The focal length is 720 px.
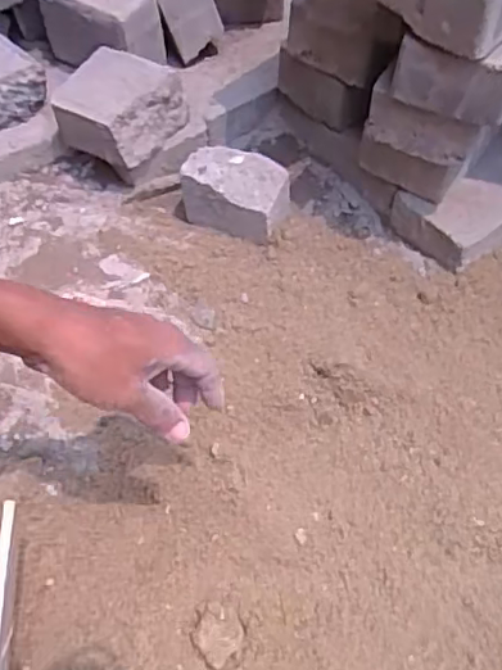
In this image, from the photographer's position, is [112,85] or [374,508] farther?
[112,85]

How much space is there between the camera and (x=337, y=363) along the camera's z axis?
68.7cm

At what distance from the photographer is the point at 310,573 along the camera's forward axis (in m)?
0.596

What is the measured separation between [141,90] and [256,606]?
536 mm

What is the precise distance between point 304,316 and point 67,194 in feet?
1.091

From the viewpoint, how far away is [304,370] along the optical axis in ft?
2.308

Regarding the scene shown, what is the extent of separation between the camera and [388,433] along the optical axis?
67.3 centimetres

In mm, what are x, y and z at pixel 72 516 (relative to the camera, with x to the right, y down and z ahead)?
(-158, 161, 625)

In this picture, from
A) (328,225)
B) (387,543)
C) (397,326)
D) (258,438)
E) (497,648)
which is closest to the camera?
(497,648)

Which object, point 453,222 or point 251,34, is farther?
point 251,34

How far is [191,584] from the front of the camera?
57.1cm

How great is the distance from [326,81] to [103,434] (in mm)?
448

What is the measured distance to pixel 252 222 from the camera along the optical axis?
0.812 m

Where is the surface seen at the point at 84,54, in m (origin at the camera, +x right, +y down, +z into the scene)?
(-0.198, -0.330, 0.877)

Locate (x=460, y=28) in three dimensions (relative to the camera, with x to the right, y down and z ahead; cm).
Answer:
(16.4, -24.0, 59.7)

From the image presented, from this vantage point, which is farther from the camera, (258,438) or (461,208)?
(461,208)

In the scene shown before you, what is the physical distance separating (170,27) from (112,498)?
54.6 cm

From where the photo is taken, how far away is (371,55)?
743 mm

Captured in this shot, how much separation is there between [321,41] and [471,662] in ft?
1.974

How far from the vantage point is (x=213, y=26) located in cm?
86.9

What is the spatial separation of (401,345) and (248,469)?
0.657 ft

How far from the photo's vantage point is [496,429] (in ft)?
2.184

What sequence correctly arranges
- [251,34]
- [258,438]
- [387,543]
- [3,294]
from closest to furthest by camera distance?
[3,294]
[387,543]
[258,438]
[251,34]
